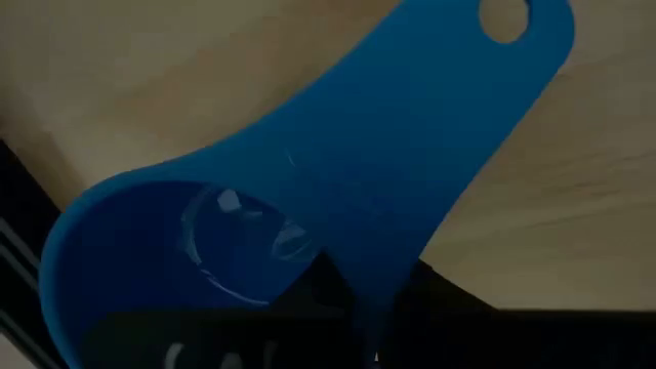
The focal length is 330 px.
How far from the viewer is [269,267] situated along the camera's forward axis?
0.430 feet

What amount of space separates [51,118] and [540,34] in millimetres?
183

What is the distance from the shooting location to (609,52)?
0.09 metres

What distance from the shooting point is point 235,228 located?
0.422ft

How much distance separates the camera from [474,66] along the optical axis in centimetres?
9.2

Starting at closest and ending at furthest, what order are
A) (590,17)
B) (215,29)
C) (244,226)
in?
1. (590,17)
2. (215,29)
3. (244,226)

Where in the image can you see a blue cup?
(306, 226)

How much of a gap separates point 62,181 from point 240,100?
105 millimetres

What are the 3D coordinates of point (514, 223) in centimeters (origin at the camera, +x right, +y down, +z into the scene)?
(6.6, 1.3, 11.9)

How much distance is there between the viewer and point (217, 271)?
0.429 feet

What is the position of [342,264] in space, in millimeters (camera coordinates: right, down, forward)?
(3, 18, 78)

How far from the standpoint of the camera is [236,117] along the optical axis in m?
0.12

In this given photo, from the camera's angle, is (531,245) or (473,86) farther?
(531,245)

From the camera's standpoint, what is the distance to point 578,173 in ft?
0.35

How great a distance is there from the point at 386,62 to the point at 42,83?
0.452ft

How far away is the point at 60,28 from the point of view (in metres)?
0.12

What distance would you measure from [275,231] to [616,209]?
0.388 ft

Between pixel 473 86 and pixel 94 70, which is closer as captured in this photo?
pixel 473 86
